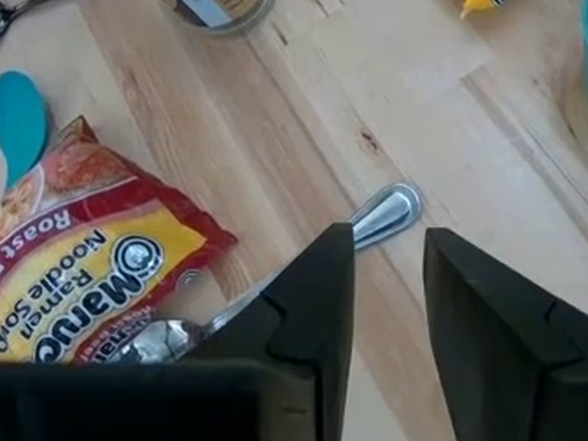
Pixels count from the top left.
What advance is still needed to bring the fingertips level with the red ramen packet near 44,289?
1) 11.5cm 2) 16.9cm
1) 11.5cm
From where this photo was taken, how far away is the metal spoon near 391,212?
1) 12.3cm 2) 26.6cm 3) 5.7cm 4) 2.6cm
2) 26.6cm
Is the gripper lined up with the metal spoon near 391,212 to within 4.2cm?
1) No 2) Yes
1) No
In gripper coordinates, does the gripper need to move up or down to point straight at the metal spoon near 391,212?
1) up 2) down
2) down
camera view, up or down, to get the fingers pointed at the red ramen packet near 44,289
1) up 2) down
2) down
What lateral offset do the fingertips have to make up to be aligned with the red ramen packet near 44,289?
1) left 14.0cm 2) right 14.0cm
1) left 14.0cm
